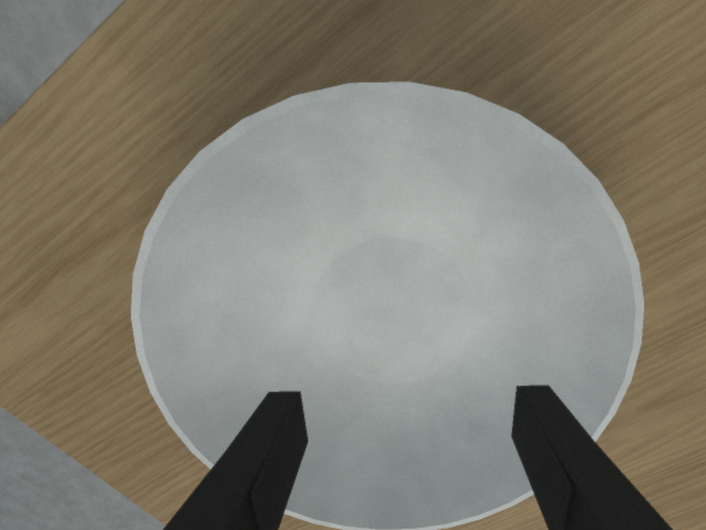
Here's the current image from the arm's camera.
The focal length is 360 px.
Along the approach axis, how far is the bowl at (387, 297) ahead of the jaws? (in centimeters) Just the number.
7.9
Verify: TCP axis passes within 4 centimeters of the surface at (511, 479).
no
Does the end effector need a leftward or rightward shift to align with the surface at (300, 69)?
left
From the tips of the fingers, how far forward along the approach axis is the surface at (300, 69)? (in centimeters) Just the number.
8.0
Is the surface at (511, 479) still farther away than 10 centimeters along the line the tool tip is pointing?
no
